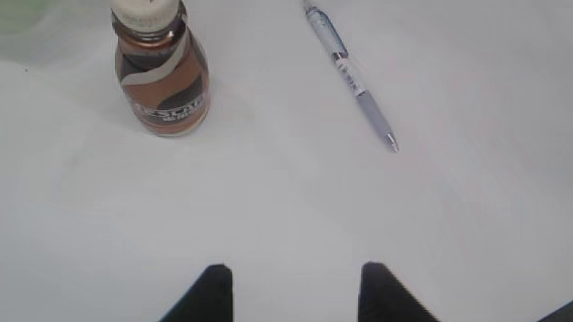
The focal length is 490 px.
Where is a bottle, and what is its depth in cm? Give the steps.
Pixel: (160, 64)
Edge pixels: (116, 59), (191, 34)
Size in the image = sqrt((191 - 116)^2 + (59 - 34)^2) = 79 px
Actual size: about 4.8 cm
Distance from the camera = focal length * actual size / size in the image = 490 * 4.8 / 79 = 29.8 cm
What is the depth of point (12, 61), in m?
0.381
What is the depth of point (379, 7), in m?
0.435
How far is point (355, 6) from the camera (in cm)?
43.2
